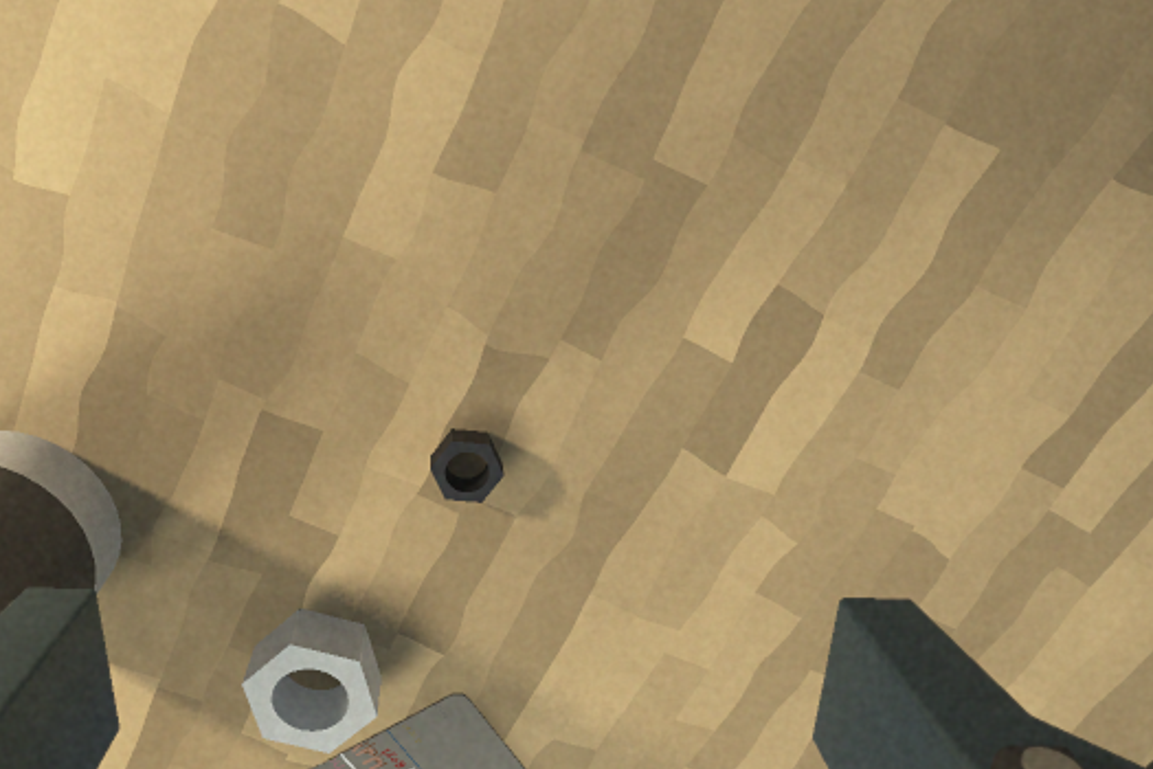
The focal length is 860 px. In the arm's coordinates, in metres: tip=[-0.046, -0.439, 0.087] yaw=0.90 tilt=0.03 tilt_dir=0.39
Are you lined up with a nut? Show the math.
Nut: at (460, 484)
Going straight down, the gripper lands at: (456, 450)
Offset right in the image ≈ 0.001 m
Offset up in the image ≈ -0.007 m
Image right, in the arm's axes = (cos(yaw), sin(yaw)) = (cos(0.90), sin(0.90)) = (0.622, 0.783)
Image up, in the arm's axes = (-sin(yaw), cos(yaw)) = (-0.783, 0.622)
Move = offset right × image right + offset up × image up = 0.001 × (0.622, 0.783) + (-0.007) × (-0.783, 0.622) = (0.006, -0.004) m
Goal = tip + move = (-0.046, -0.439) + (0.006, -0.004) = (-0.040, -0.443) m
Length of the move = √(0.006² + (-0.004)²) = 0.007 m
Lined up (within 0.02 m)? 0.007 < 0.02, so yes
